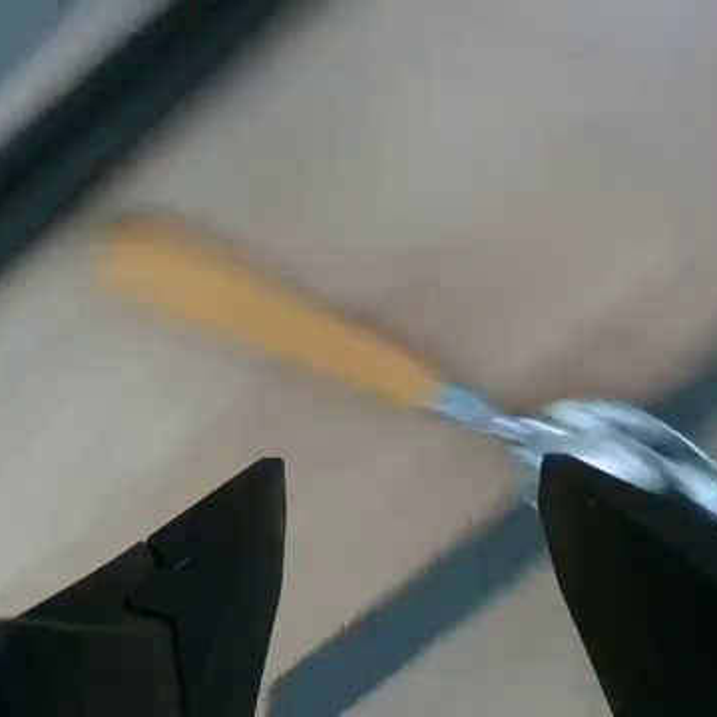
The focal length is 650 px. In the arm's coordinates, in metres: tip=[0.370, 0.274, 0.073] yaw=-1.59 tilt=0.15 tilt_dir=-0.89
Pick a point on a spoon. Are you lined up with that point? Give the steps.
Spoon: pixel (405, 379)
Spot straight below the gripper: (359, 375)
Gap right in the image ≈ 0.012 m
Gap up in the image ≈ -0.002 m
Image right, in the arm's axes = (cos(yaw), sin(yaw)) = (cos(-1.59), sin(-1.59)) = (-0.019, -1.000)
Image up, in the arm's axes = (-sin(yaw), cos(yaw)) = (1.000, -0.019)
Move = gap right × image right + gap up × image up = 0.012 × (-0.019, -1.000) + (-0.002) × (1.000, -0.019) = (-0.002, -0.012) m
Target = tip + move = (0.370, 0.274) + (-0.002, -0.012) = (0.368, 0.262) m
Length of the move = √((-0.002)² + (-0.012)²) = 0.012 m
Lined up (within 0.02 m)? 0.012 < 0.02, so yes
